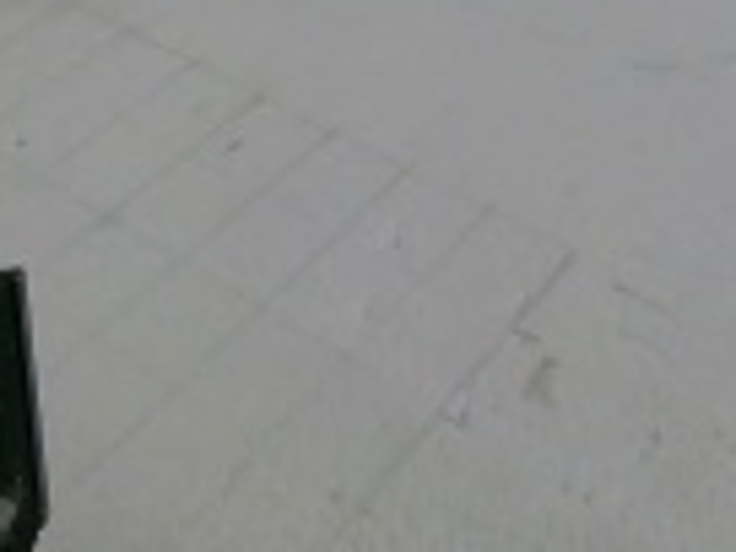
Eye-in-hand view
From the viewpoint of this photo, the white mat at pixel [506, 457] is 19.5 centimetres away.
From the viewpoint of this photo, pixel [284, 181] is 23.9 centimetres away.
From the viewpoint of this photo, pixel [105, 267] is 22.1 centimetres away.
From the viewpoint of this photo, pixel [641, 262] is 22.7 centimetres away.
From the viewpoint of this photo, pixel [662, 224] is 23.4 centimetres away.
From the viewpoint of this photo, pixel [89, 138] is 24.6 centimetres away.
